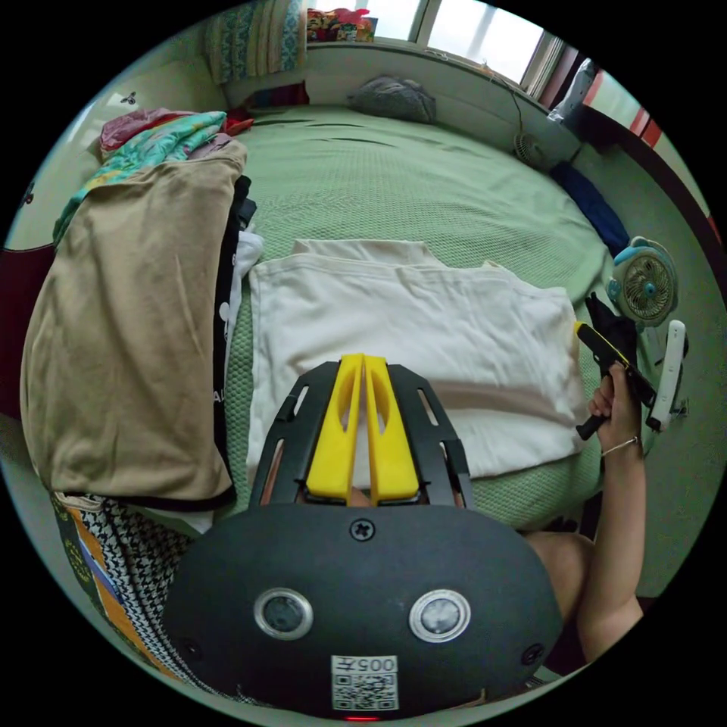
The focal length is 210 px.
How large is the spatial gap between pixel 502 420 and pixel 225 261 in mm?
328

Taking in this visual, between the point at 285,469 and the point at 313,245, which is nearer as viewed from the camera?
the point at 285,469

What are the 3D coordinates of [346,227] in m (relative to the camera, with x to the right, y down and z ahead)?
(-0.025, -0.187, 0.247)

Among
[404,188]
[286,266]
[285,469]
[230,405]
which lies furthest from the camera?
[404,188]

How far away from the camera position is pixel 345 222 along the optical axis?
0.249m

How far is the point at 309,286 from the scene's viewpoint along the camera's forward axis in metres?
0.215

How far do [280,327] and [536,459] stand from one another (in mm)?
344

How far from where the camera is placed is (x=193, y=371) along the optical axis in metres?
0.128

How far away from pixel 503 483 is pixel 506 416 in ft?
0.267

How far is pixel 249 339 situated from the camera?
0.199 m

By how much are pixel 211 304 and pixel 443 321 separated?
22.8cm

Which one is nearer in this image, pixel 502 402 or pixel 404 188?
pixel 502 402

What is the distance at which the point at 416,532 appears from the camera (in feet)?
0.149

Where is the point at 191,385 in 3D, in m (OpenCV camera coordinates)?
(-0.131, 0.013, 0.128)

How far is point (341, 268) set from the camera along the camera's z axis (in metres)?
0.229

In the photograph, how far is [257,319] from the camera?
0.202m

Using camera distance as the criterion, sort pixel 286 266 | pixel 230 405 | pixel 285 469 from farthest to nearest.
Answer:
pixel 286 266 → pixel 230 405 → pixel 285 469

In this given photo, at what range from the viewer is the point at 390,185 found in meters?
0.293

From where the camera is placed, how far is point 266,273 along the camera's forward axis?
21.5cm

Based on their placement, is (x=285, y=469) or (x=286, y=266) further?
(x=286, y=266)

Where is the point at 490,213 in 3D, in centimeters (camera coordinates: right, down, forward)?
(25.1, -31.0, 31.6)

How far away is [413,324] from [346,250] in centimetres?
12.2

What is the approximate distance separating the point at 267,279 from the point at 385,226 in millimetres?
176
